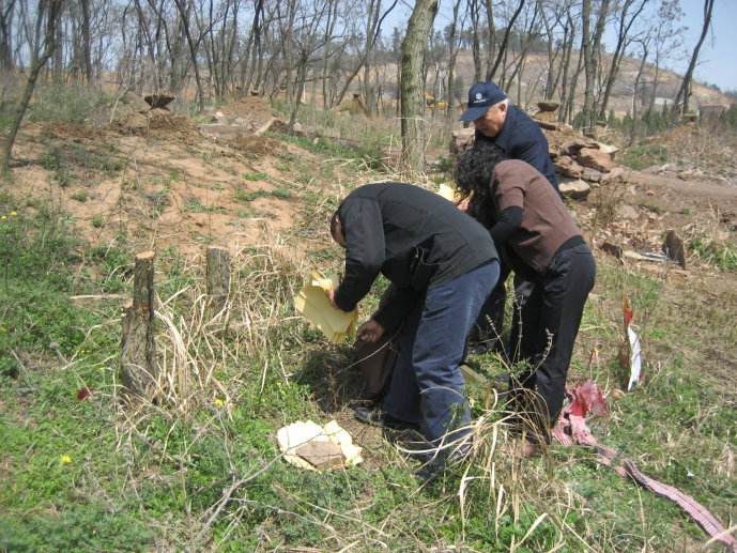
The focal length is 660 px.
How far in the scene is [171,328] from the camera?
3.42m

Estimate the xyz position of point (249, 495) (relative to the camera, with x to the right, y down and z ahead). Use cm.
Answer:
(-50, 93, 280)

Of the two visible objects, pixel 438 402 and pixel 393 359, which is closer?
pixel 438 402

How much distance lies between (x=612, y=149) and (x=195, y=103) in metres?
8.43

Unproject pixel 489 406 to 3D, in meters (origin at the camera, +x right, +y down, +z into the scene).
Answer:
(0.66, 0.71, 3.62)

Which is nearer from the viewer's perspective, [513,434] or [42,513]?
[42,513]

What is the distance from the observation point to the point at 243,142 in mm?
8342

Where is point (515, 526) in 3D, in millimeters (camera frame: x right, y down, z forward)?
(606, 1035, 2739)

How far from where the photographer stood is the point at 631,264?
7.16 meters

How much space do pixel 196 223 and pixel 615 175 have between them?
6517 millimetres

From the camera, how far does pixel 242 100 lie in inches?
519

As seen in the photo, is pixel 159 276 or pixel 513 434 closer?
pixel 513 434

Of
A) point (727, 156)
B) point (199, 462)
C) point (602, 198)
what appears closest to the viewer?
point (199, 462)

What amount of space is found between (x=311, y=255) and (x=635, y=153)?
12.7 meters

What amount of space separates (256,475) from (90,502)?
0.66m

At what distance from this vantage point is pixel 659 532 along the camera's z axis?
2941 mm

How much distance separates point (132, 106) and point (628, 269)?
7533 millimetres

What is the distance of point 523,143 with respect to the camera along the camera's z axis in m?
3.94

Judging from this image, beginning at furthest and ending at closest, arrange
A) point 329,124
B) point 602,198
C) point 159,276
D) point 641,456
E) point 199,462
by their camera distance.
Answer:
1. point 329,124
2. point 602,198
3. point 159,276
4. point 641,456
5. point 199,462

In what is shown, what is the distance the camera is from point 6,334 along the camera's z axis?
366 cm

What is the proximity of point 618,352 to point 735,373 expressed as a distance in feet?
3.12

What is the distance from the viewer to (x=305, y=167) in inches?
306

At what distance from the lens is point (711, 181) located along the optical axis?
1286 centimetres
